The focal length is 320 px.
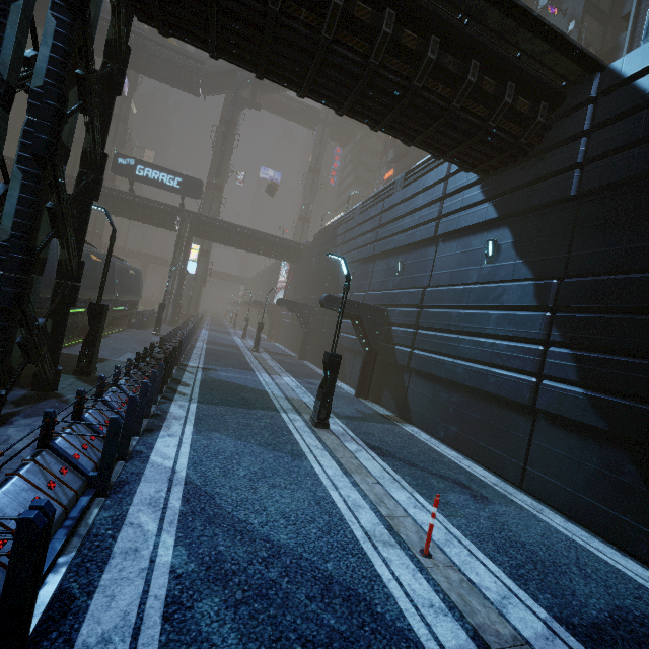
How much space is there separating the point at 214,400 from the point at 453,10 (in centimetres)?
1337

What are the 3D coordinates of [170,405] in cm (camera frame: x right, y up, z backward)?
(-468, -246, -989)

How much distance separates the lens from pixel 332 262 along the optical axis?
27516mm

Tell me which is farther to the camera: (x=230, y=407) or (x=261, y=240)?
(x=261, y=240)

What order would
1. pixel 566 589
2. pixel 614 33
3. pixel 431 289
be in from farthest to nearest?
pixel 614 33
pixel 431 289
pixel 566 589

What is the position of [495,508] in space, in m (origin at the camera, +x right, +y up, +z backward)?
(3.96, -4.26, -7.51)

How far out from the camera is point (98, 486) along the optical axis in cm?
494

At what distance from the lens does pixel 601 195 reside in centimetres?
853

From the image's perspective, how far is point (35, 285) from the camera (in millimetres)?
8492

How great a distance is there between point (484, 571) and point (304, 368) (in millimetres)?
19079

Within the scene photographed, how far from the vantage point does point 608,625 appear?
459cm

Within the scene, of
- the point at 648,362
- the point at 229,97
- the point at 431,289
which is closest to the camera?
the point at 648,362

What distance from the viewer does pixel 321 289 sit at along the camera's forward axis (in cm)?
2934

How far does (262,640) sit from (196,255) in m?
35.8

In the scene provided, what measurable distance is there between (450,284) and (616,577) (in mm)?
9776

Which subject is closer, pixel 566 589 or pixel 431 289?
pixel 566 589

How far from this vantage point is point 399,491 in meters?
7.36

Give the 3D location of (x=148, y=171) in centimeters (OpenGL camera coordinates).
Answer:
(-1653, 1434, -3048)

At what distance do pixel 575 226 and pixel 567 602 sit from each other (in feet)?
29.0

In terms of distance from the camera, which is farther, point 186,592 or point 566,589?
point 566,589

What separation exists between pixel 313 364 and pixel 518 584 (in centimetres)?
2271

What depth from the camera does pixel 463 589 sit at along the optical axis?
466cm

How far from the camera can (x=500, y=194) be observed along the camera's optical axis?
11586mm
